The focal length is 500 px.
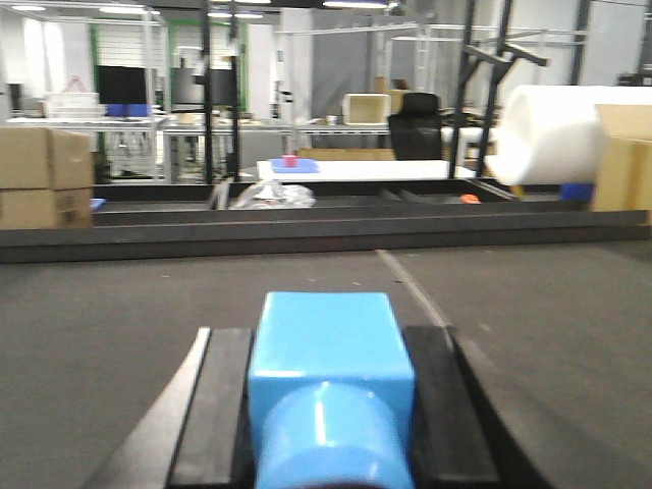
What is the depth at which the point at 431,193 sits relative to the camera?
6.889ft

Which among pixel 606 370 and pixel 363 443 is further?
pixel 606 370

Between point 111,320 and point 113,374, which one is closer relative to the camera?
point 113,374

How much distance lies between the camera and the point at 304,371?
8.8 centimetres

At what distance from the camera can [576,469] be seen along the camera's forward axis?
7.1cm

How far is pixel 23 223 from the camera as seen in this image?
1064mm

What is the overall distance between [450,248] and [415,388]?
1.166m

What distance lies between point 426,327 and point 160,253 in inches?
41.94

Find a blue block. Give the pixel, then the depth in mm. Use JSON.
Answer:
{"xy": [328, 351], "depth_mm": 93}

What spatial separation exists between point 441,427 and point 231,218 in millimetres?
1293

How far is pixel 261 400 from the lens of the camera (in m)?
0.088

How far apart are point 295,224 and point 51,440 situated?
25.89 inches

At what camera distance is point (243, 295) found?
937mm

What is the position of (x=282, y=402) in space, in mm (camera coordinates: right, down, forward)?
(-7, 30, 86)

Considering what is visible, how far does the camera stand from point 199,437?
83mm

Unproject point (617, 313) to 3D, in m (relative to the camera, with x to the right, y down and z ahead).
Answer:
(0.522, 0.151, 0.910)

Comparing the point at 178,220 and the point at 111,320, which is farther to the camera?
the point at 178,220

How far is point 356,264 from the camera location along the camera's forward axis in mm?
1109
